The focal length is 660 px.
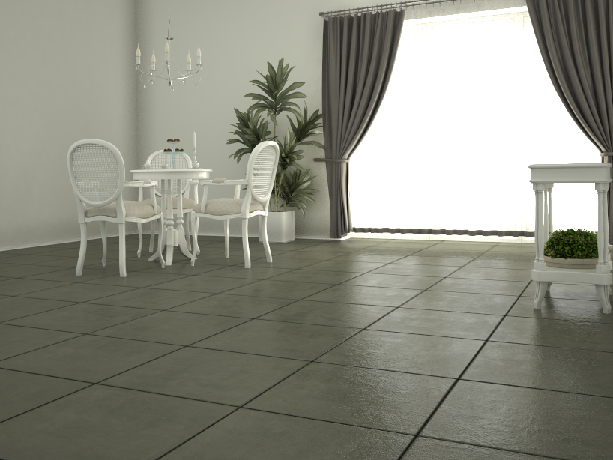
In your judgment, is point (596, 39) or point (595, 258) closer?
point (595, 258)

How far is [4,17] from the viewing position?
6917 millimetres

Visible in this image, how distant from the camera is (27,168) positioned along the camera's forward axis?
7303mm

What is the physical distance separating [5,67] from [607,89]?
20.3ft

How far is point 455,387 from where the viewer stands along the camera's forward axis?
2403 millimetres

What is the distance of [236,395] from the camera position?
2.32 meters

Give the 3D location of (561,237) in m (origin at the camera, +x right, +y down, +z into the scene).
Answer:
(1.48, 0.04, 3.89)

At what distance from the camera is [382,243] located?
7.44 meters

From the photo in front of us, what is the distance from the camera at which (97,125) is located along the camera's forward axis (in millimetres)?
8301

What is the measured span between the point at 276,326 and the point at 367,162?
4.50m

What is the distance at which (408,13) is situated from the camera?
724cm

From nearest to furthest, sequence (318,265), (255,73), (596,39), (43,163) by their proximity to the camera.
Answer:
(318,265)
(596,39)
(43,163)
(255,73)

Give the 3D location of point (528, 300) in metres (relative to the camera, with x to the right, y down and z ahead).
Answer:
(1.32, 0.41, 4.02)

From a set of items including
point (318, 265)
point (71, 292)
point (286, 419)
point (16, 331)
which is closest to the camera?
point (286, 419)

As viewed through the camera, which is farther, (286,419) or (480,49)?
(480,49)

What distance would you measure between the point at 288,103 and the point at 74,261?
286cm

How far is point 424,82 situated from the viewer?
7.23m

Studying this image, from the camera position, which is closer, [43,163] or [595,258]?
[595,258]

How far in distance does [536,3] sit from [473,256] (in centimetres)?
271

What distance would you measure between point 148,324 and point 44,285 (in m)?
1.68

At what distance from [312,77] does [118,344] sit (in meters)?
5.45

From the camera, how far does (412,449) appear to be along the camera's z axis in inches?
73.8

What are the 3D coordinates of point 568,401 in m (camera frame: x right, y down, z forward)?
(0.86, 0.56, 2.26)
